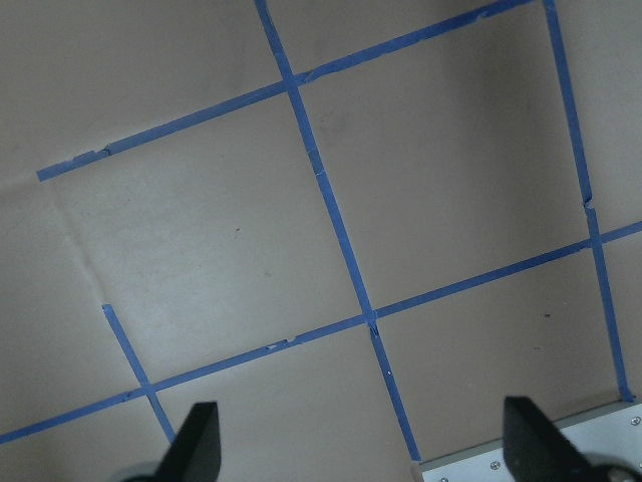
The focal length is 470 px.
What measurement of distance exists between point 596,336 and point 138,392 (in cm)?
49.2

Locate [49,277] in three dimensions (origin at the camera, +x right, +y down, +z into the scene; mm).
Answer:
(-272, 36, 463)

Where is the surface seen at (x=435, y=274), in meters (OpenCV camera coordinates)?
(0.114, 0.034, 0.473)

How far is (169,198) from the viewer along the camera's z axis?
0.45 m

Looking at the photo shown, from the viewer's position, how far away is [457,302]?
48.2 cm

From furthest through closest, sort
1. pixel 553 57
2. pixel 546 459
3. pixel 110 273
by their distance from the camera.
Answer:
pixel 110 273
pixel 553 57
pixel 546 459

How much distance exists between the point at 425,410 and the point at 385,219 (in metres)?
0.22

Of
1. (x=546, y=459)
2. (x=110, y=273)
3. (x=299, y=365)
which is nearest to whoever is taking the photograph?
(x=546, y=459)

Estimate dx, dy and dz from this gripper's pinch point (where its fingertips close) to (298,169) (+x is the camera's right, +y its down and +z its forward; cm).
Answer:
(-3.5, -12.6, 28.2)

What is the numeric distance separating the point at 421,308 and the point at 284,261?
0.493 ft

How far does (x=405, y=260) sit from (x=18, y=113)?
0.39 m

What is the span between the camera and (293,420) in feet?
1.68

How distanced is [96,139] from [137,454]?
34.3cm

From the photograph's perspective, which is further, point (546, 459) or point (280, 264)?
point (280, 264)

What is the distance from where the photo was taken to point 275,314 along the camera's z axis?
480 millimetres

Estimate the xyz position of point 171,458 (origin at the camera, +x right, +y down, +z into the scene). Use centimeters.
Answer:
(-3.7, 5.3, 11.3)

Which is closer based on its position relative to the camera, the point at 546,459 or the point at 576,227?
the point at 546,459

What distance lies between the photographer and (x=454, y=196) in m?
0.45

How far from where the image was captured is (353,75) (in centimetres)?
42.2

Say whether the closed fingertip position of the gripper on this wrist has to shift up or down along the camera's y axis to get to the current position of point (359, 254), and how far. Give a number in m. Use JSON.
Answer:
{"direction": "up", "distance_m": 0.044}

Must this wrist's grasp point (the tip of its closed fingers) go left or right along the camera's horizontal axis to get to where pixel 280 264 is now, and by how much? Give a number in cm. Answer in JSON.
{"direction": "left", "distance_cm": 5.4}

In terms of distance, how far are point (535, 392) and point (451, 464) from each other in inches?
4.87

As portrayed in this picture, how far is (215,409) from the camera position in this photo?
0.468 ft

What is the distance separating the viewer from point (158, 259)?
0.46m

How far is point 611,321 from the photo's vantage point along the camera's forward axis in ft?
1.62

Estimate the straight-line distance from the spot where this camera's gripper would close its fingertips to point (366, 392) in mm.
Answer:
364

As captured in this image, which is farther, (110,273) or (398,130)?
(110,273)
